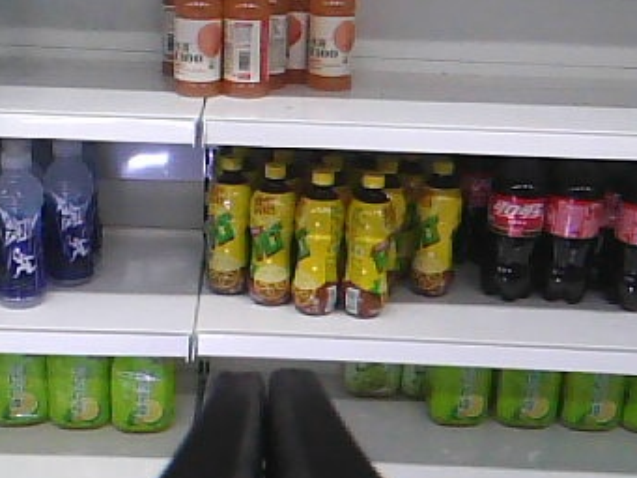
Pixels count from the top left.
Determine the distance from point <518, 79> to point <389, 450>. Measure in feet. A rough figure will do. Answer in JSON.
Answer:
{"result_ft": 2}
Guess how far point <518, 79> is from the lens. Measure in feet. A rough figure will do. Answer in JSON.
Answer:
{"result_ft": 5}
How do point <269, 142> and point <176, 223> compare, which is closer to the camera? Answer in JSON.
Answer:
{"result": "point <269, 142>"}
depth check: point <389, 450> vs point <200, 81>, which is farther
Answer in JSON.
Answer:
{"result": "point <389, 450>"}
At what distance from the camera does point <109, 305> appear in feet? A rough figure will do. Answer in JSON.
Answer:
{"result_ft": 4}
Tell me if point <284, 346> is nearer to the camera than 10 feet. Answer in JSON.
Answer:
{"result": true}
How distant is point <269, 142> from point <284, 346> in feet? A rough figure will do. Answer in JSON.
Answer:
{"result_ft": 1}
